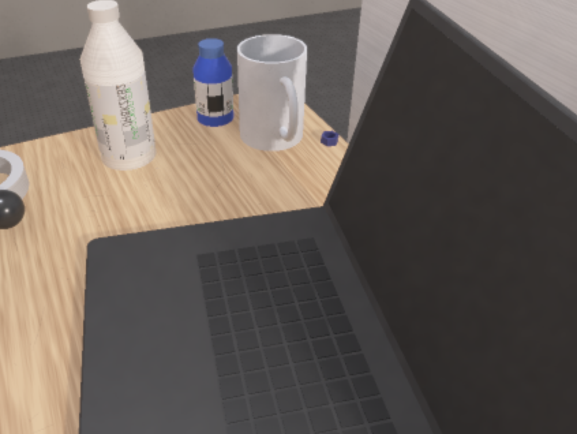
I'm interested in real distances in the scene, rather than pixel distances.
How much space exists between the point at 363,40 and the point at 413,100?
417mm

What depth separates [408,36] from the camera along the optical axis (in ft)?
1.485

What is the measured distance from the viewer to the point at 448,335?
38.5 centimetres

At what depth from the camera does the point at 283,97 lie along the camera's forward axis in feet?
2.053

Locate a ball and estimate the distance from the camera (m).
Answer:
(3, 209), 0.526 m

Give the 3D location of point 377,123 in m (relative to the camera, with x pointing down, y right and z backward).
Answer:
(-0.081, 0.076, -0.488)

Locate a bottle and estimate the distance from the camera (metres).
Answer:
(213, 85), 0.671 metres

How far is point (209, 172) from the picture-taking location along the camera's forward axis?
24.93 inches

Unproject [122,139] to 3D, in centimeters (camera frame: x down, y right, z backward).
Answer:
(-8.5, -18.3, -60.6)

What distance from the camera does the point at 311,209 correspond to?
0.569 meters

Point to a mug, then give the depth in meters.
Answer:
(272, 90), 0.617 meters

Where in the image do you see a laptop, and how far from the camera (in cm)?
(404, 324), 43.1 cm

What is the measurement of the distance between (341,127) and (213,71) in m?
1.529

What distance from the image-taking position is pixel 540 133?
32.4 cm

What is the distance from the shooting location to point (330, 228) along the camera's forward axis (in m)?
0.548

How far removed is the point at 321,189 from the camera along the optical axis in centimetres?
61.5
